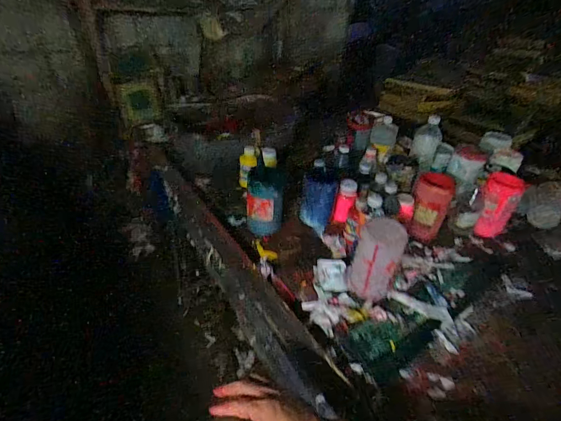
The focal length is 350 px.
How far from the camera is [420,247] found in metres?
0.961

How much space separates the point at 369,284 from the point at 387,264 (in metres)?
0.056

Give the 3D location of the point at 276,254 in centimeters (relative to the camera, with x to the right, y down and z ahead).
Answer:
(-1.0, 11.2, 88.8)

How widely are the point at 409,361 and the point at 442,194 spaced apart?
47.2 cm

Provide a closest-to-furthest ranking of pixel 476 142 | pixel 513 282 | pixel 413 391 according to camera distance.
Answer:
pixel 413 391, pixel 513 282, pixel 476 142

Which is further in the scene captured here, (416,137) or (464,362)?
(416,137)

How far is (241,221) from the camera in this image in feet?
3.248

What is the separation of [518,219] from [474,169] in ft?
0.626

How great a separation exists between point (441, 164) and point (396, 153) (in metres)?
0.168

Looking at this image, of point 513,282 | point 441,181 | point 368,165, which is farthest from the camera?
point 368,165

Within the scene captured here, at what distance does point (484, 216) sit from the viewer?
978 mm

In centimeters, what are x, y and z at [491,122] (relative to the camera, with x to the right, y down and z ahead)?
(69.8, -29.2, 117.2)

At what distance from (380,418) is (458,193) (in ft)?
2.375

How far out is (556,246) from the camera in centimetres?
94.2

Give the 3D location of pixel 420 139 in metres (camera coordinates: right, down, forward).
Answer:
(0.434, -0.220, 1.097)

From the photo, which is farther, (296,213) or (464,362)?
(296,213)

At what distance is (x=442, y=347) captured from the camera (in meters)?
0.696

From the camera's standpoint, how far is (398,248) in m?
0.736

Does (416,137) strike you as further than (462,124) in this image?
No

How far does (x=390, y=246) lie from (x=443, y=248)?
290mm

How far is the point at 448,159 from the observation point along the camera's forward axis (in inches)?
43.81

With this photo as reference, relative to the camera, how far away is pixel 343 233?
0.931m

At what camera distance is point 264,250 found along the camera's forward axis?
0.898m
